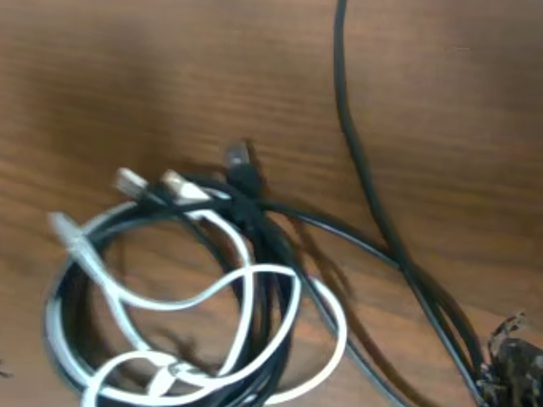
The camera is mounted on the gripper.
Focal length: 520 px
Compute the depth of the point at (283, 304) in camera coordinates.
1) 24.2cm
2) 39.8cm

1

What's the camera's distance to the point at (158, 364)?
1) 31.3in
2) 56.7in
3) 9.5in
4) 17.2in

3

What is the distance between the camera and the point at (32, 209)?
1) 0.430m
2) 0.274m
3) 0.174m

2

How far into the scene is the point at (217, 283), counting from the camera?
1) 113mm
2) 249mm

2

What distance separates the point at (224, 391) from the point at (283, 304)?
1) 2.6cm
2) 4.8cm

2

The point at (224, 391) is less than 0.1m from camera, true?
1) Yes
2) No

2

